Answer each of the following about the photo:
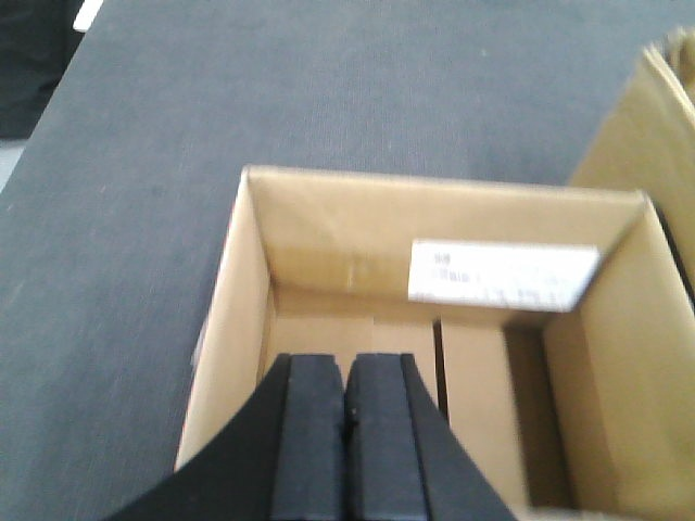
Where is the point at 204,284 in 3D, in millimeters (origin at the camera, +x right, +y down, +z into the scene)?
(-96, 35, 394)

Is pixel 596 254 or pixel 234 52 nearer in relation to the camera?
pixel 596 254

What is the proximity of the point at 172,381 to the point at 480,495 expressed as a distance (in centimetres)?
31.6

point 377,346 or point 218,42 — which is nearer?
point 377,346

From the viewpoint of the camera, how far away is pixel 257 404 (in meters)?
0.09

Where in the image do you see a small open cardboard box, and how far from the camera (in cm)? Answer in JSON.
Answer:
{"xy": [326, 250], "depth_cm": 31.9}

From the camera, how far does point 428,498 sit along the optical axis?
0.07 metres

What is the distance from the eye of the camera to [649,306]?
0.26 meters

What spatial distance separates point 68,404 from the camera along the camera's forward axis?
1.126ft

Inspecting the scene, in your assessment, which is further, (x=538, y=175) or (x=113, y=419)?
(x=538, y=175)

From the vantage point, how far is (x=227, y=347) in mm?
243

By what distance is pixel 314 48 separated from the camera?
1.914 ft

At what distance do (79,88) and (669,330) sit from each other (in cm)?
53.0

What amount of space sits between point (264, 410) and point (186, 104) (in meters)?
0.48

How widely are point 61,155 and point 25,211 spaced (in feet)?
0.21

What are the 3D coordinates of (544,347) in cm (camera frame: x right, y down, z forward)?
(14.1, 7.5, 36.4)

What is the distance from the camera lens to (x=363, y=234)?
0.30 meters

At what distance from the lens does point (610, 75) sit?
0.58 m
